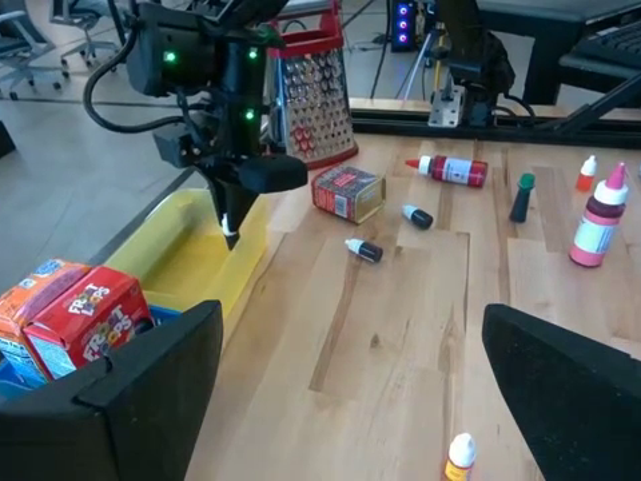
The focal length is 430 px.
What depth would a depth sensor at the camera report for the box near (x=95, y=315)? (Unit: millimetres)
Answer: Looks like 304 mm.
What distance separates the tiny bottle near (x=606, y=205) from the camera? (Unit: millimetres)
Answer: Around 388 mm.
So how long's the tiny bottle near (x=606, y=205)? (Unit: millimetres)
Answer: About 101 mm, I think.
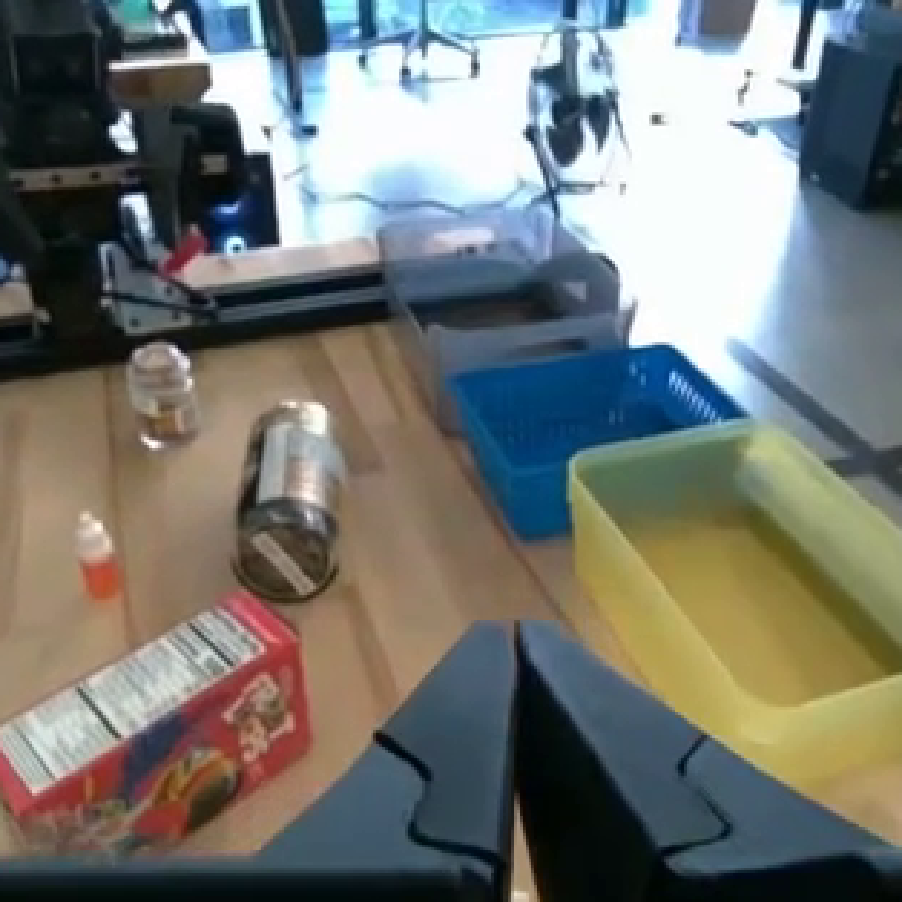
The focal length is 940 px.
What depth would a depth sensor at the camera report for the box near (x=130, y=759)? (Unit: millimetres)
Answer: Looks like 338 mm.
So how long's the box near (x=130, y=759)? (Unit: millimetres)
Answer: About 118 mm, I think.
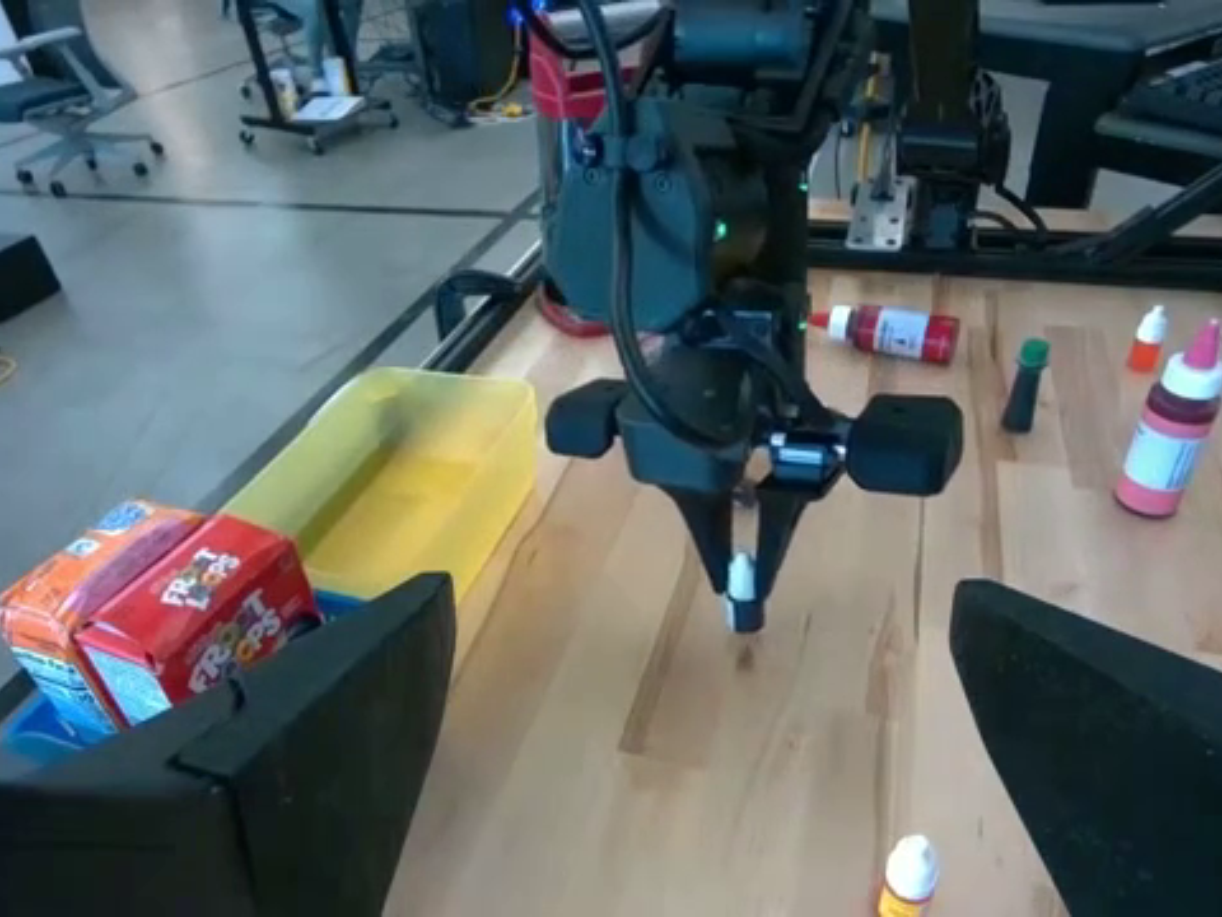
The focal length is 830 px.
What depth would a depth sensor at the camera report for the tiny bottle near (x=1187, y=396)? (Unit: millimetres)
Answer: Looks like 388 mm.
